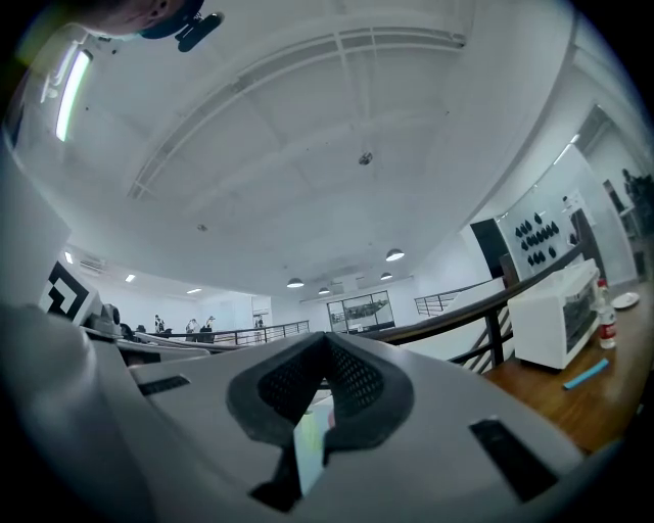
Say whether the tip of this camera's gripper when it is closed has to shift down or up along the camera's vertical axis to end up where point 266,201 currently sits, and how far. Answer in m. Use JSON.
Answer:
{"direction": "up", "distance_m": 1.272}

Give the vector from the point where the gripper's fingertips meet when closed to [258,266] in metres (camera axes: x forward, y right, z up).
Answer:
(4.815, -2.335, -0.164)

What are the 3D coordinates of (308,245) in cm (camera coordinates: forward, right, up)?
(465.5, -59.7, 42.7)

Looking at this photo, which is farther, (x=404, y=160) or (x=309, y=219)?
(x=309, y=219)

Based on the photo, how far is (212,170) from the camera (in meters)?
2.029

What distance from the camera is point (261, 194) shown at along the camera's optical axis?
281.8 centimetres

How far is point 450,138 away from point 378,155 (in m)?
1.307

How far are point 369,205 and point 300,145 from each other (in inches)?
85.06

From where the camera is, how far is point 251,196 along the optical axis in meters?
2.798

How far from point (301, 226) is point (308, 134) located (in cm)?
227.2

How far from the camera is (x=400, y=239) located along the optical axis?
505.2cm

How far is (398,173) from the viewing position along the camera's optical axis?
2.792 meters

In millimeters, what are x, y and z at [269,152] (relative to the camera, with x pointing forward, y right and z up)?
(2082, -929, 1705)

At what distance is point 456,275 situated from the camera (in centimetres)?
355.2

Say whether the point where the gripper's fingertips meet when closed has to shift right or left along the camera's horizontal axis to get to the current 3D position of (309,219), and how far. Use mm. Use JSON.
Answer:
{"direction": "left", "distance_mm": 456}

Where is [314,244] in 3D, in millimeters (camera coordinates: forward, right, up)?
(4663, -410, 458)

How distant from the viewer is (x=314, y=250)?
4.947 meters

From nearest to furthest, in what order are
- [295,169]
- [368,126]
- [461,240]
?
[368,126] → [295,169] → [461,240]

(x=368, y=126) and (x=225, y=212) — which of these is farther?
(x=225, y=212)

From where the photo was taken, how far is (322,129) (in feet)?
6.189

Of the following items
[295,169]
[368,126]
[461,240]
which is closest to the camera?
[368,126]

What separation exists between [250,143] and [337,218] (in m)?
2.570

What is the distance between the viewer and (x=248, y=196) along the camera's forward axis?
9.102 feet

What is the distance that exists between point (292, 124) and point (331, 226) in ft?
8.785

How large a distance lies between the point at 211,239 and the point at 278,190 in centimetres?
230.8

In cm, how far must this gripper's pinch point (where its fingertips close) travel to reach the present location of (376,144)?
302.6
